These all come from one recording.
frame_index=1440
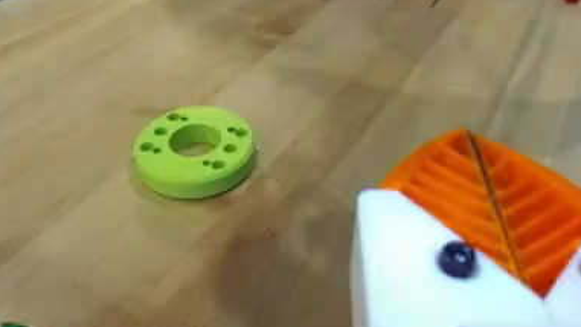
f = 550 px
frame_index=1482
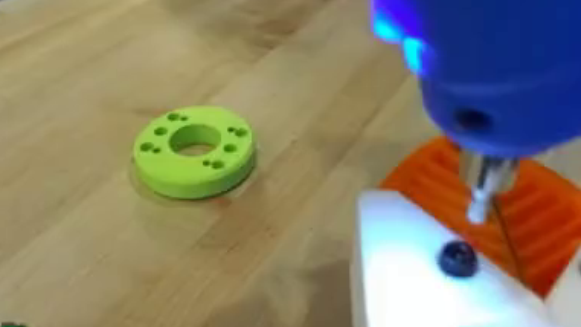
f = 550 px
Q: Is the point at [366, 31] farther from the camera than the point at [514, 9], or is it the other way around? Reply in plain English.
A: Of the point at [366, 31] and the point at [514, 9], the more distant from the viewpoint is the point at [366, 31].
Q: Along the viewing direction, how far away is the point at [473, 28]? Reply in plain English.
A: From the viewpoint of this photo, the point at [473, 28] is 9.3 cm away.
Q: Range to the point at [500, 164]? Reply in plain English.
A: The range from the camera to the point at [500, 164] is 11.7 cm.
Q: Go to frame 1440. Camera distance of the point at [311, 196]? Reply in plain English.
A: Measured from the camera, the point at [311, 196] is 40.2 cm away.
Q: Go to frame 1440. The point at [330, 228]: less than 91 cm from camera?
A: yes
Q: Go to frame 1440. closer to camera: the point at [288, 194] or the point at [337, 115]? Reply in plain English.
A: Of the point at [288, 194] and the point at [337, 115], the shallower in depth is the point at [288, 194].
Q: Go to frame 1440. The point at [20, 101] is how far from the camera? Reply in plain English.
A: The depth of the point at [20, 101] is 49.0 cm.
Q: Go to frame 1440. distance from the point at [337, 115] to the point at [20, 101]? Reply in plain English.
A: From the point at [337, 115] to the point at [20, 101] it is 27.1 cm.
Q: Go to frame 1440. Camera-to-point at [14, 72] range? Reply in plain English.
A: The point at [14, 72] sits 52.5 cm from the camera.
